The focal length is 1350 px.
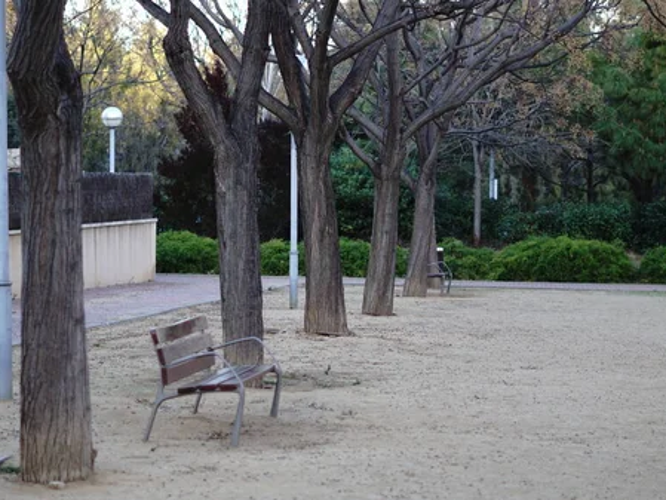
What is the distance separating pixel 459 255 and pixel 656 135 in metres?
10.6

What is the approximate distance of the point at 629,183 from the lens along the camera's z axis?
4439 cm

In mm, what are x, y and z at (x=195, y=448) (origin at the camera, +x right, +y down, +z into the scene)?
(-947, 1364, 9215)

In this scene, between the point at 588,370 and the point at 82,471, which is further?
the point at 588,370

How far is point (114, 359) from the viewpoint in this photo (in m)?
14.8

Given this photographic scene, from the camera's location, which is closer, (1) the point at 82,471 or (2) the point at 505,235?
(1) the point at 82,471

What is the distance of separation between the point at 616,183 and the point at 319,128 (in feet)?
102

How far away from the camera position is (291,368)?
14.2 m

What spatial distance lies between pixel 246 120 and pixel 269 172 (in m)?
25.3

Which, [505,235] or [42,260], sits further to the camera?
[505,235]

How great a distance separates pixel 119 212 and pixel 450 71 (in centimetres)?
922

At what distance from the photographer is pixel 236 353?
515 inches

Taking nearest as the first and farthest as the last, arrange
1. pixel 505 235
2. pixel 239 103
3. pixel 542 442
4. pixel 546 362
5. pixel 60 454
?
1. pixel 60 454
2. pixel 542 442
3. pixel 239 103
4. pixel 546 362
5. pixel 505 235

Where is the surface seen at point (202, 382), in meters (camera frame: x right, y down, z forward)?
(-0.93, 0.94, 9.55)

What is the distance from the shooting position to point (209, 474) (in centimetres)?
826

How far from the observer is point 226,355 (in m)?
13.2

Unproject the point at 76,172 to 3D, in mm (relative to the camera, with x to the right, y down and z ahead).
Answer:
(-1543, -464, 8061)

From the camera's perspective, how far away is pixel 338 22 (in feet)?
93.8

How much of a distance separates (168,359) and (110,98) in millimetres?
42073

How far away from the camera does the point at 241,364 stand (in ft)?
42.8

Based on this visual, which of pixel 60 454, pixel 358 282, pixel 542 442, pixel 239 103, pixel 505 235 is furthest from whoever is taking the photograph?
pixel 505 235

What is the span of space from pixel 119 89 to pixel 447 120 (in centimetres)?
2631

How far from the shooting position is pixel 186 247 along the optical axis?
34798 millimetres
